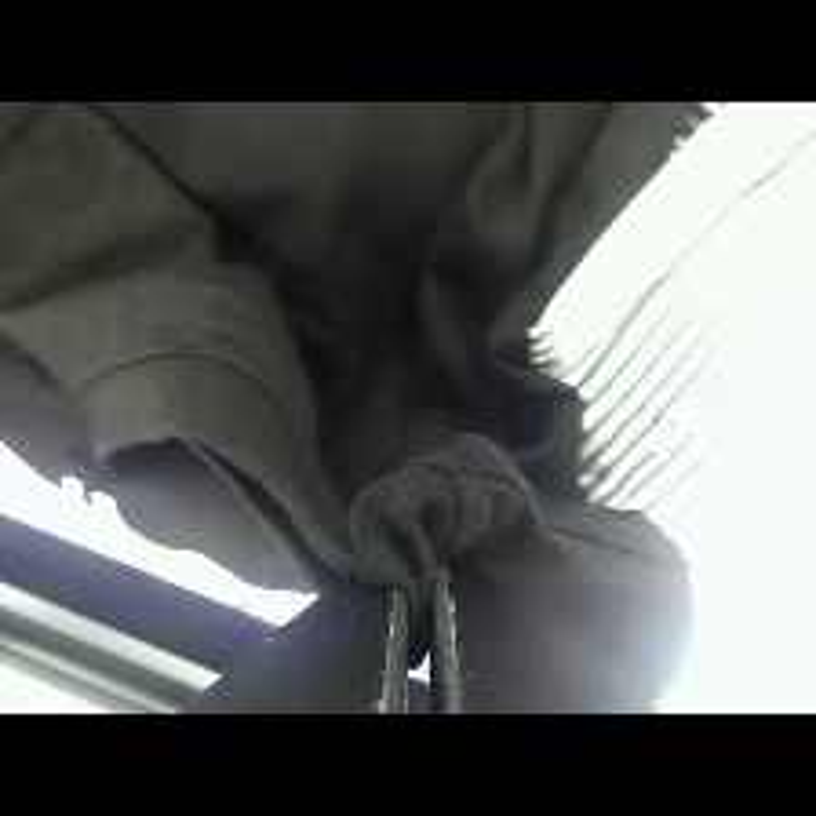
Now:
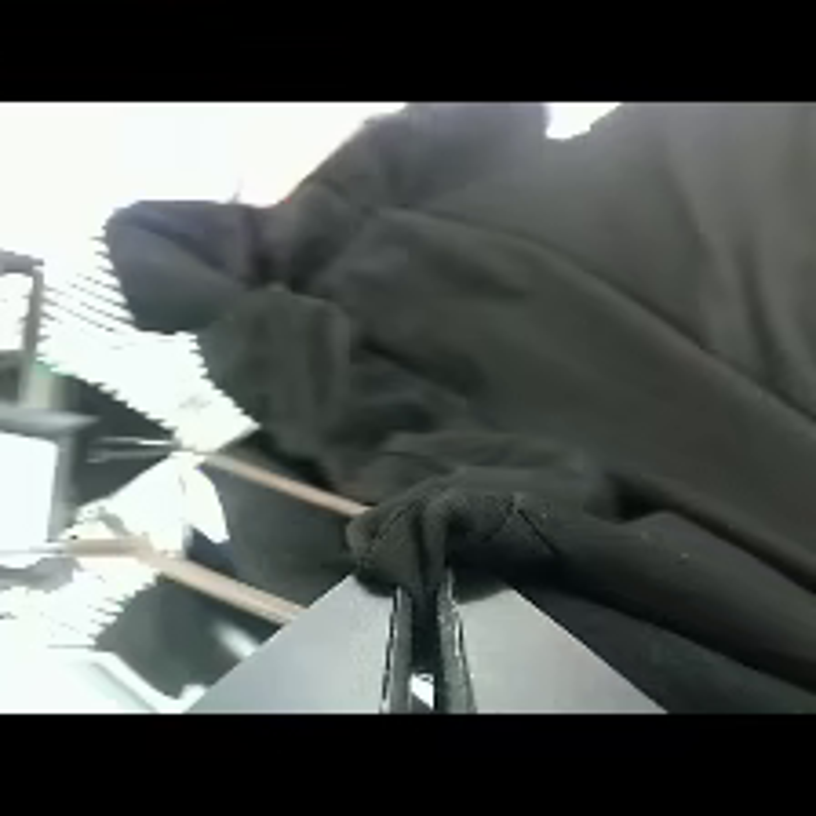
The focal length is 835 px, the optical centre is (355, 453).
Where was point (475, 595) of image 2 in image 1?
on the gripper
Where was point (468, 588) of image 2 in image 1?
on the gripper
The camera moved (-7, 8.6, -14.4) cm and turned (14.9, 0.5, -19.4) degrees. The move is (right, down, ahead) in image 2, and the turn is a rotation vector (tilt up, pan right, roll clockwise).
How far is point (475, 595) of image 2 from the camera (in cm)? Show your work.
Match in image 1: it moves with the camera, so can't triangulate
Estimated depth ≈ 14.3 cm
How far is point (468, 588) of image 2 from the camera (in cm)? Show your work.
Match in image 1: it moves with the camera, so can't triangulate
Estimated depth ≈ 14.6 cm
